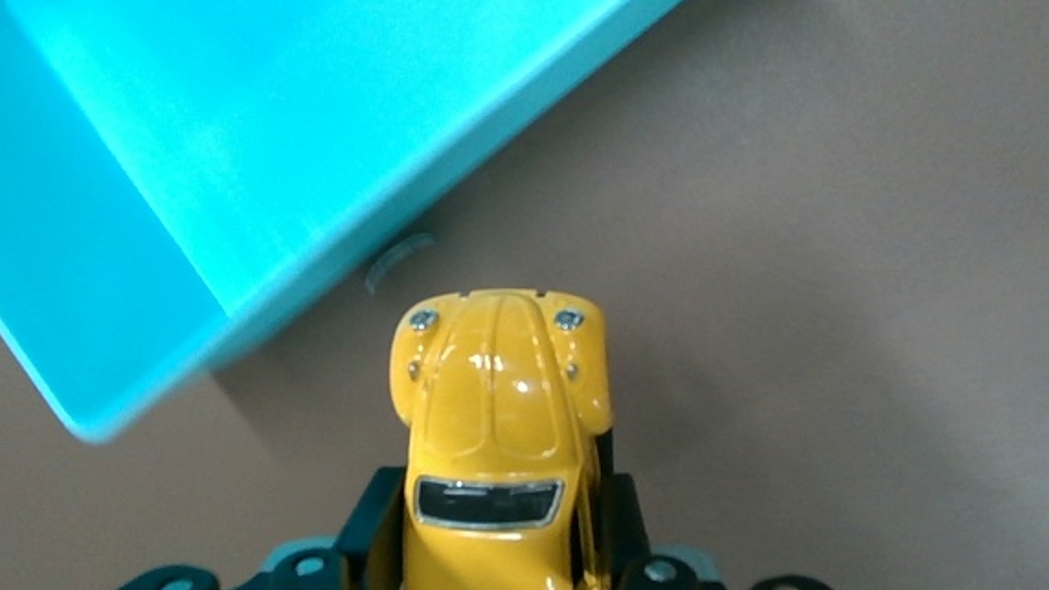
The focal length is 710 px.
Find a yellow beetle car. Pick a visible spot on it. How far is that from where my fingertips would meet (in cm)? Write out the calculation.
Where the fingertips would meet: pixel (503, 536), depth ≈ 16.4 cm
Yellow beetle car: pixel (498, 508), depth ≈ 13.9 cm
Ahead = object depth − fingertip depth = 13.9 − 16.4 = -2.5 cm
Right of the fingertips ≈ 0.1 cm
Down from the fingertips ≈ -1.5 cm
Straight-line distance = √(ahead² + right² + down²) = √((-2.5)² + 0.1² + (-1.5)²) = 2.9 cm
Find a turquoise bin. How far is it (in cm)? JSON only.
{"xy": [285, 59], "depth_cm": 33.7}
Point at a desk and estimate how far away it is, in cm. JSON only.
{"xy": [910, 225], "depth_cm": 28.5}
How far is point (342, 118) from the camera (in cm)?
33.4
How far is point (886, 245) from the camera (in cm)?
28.8
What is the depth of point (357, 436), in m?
0.356
